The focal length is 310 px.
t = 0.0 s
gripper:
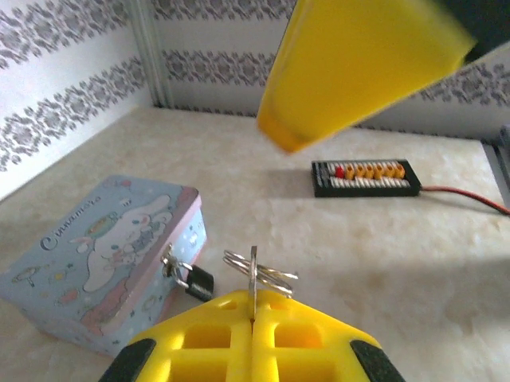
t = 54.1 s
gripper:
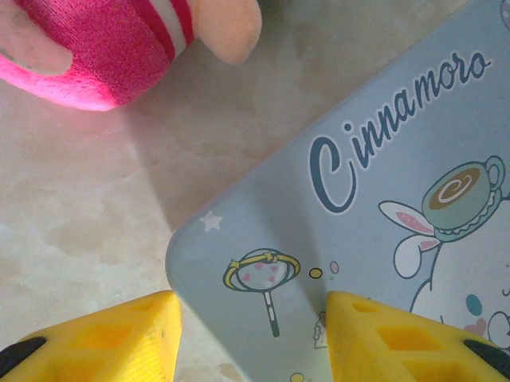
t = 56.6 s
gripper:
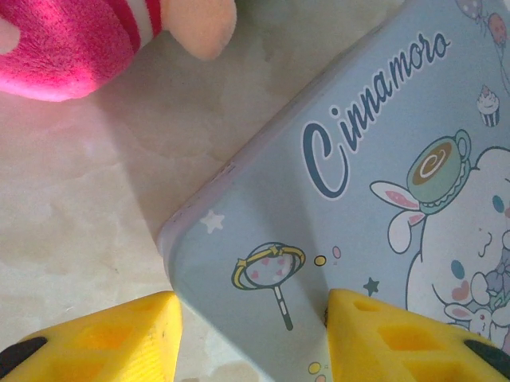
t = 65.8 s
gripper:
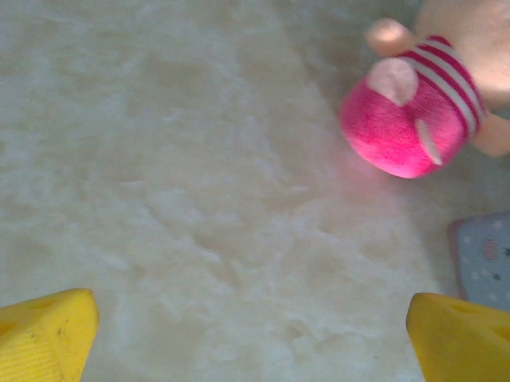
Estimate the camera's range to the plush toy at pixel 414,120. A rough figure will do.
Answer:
20 cm
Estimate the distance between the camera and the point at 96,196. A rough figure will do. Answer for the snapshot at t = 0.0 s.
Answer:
36 cm
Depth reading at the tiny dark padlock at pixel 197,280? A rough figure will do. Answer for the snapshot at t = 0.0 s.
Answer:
32 cm
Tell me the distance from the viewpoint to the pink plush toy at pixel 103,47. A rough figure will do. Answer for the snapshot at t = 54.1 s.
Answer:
10 cm
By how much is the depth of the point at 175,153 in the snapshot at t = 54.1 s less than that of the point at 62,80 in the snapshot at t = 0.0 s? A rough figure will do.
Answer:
40 cm
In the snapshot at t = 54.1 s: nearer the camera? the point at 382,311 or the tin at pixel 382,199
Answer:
the point at 382,311
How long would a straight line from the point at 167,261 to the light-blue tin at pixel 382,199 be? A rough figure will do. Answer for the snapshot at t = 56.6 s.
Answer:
7 cm
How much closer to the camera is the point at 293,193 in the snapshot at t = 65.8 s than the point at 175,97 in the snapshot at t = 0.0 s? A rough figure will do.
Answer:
54 cm
